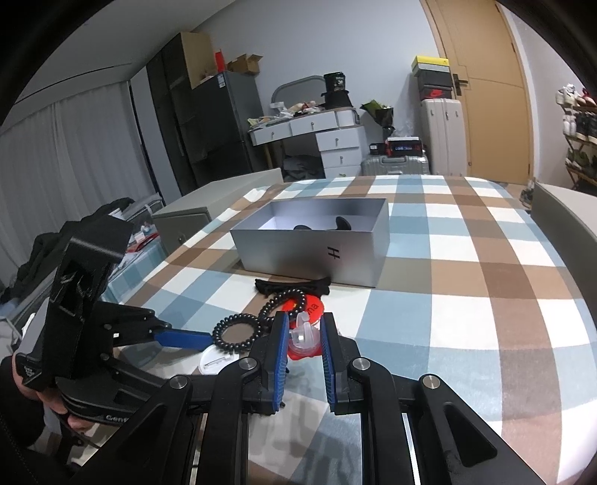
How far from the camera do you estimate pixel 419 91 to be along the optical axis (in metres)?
1.36

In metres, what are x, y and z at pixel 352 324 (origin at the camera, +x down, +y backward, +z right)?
(0.058, -0.198, 0.042)

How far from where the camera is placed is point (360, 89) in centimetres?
163.9

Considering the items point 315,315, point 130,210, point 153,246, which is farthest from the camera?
point 130,210

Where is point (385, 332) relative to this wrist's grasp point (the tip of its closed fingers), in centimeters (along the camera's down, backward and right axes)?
(2.6, -5.1, 6.7)

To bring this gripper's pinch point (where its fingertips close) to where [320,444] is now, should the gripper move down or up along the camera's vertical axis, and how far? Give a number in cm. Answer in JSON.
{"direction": "down", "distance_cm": 8.2}

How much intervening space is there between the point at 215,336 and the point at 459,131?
5.875 ft

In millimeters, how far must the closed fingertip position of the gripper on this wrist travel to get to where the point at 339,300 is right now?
103

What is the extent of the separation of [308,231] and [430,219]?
224 millimetres

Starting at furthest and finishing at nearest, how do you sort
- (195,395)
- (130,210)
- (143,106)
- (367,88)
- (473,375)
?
(143,106) → (367,88) → (130,210) → (473,375) → (195,395)

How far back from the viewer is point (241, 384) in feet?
0.21

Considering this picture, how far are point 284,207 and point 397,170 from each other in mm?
1298

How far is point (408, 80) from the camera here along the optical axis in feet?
4.65

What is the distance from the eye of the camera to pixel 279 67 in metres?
1.74

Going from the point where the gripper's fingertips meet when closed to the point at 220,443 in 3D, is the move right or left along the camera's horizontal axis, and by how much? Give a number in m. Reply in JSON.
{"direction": "left", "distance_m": 0.022}

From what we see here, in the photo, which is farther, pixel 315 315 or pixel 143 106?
pixel 143 106

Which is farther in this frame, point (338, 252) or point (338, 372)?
point (338, 252)

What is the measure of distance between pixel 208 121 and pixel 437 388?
2.51 m

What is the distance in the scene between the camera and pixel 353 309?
21.3 centimetres

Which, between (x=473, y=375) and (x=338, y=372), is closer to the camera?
(x=338, y=372)

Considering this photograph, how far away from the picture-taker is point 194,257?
398 millimetres

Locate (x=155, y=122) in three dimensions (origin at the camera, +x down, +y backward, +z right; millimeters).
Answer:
(-1768, -2118, -1945)

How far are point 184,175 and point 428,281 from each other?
298.3 centimetres

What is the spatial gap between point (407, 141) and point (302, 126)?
2.775ft

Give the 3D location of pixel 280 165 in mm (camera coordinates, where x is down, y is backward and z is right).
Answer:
(-944, -2176, -248)

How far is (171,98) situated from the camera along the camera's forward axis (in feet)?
6.12

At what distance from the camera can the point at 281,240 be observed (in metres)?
0.25
